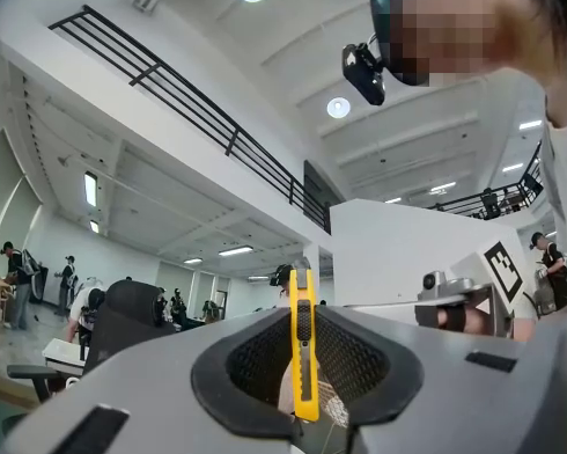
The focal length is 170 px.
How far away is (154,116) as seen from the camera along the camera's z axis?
1.431m

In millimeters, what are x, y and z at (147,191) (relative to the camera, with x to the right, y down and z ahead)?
(-2289, -578, 2543)

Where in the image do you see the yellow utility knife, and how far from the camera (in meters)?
[302, 345], 0.097 meters

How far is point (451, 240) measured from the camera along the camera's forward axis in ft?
7.808

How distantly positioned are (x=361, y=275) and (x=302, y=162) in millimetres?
3156

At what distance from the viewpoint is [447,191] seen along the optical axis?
200.03 inches

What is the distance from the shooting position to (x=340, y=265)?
11.786 feet

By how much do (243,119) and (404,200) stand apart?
633.3cm

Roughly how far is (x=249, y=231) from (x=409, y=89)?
5.388 metres

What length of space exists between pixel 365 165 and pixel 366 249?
347.4 cm

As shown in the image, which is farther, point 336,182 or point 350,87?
point 336,182

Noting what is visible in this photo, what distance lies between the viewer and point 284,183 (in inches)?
134.90

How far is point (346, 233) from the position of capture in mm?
3854

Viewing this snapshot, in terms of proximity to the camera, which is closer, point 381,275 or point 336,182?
point 381,275

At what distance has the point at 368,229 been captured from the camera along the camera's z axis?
11.633 ft

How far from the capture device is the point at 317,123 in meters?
4.456

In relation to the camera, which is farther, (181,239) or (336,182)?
(336,182)

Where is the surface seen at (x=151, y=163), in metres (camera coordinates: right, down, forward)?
(-1.824, -0.846, 2.033)
